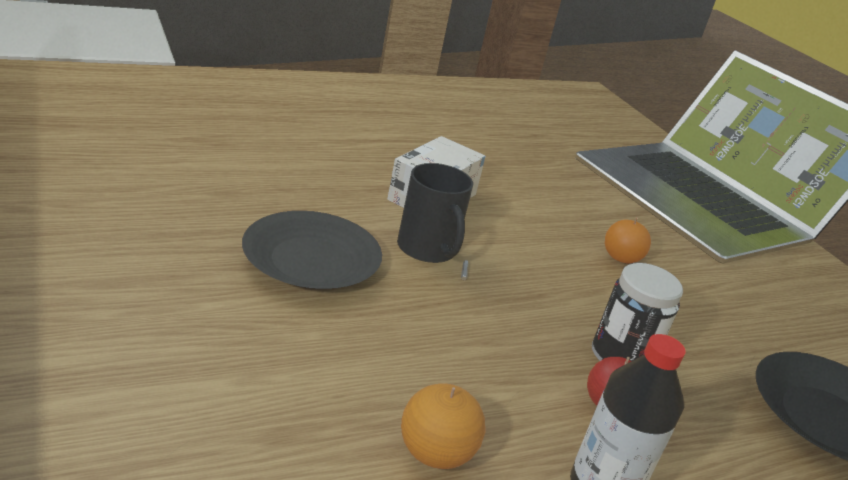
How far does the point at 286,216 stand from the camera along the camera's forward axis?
990mm

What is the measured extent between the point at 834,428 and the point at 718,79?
0.771 metres

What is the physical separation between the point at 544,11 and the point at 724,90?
4.309 feet

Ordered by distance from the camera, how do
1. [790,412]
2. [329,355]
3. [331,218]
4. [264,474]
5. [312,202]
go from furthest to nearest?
[312,202]
[331,218]
[790,412]
[329,355]
[264,474]

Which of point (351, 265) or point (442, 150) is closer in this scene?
point (351, 265)

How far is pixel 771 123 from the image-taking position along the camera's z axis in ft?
4.444

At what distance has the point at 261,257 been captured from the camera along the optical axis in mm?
919

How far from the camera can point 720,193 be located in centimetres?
132.5

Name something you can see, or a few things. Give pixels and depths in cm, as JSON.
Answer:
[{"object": "plate", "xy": [312, 249], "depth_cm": 96.6}, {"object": "laptop", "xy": [741, 164], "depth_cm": 136.6}]

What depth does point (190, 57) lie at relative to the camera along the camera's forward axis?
3424mm

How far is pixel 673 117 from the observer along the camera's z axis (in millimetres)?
4122

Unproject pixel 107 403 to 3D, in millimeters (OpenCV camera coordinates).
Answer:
(-282, 146, 704)

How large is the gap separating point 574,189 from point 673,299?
1.499 ft

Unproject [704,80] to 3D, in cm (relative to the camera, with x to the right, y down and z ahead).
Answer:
(170.5, -97.0, 480.5)

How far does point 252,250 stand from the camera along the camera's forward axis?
918 millimetres

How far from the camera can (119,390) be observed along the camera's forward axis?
0.719 m

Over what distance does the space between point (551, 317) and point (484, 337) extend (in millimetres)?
104
